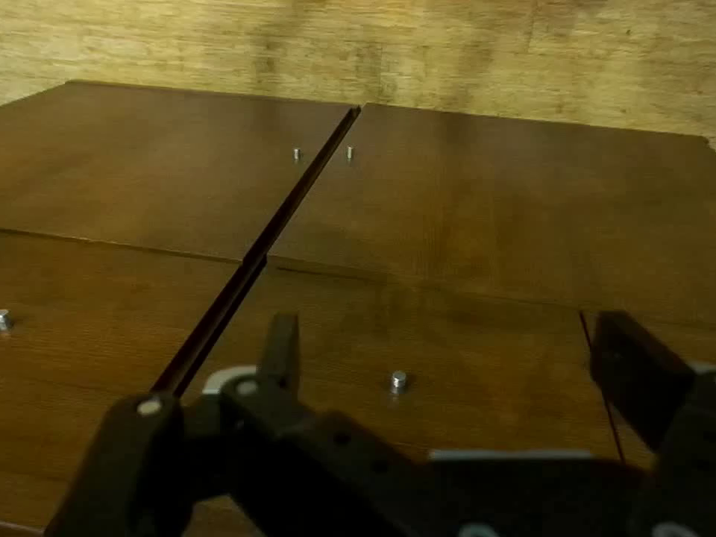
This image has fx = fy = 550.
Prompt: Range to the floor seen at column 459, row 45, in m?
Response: 1.17

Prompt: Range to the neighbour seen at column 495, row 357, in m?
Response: 0.51

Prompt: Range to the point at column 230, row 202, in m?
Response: 0.77

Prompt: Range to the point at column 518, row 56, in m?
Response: 1.16

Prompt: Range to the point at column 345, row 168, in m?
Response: 0.90

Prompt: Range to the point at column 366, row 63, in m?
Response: 1.22

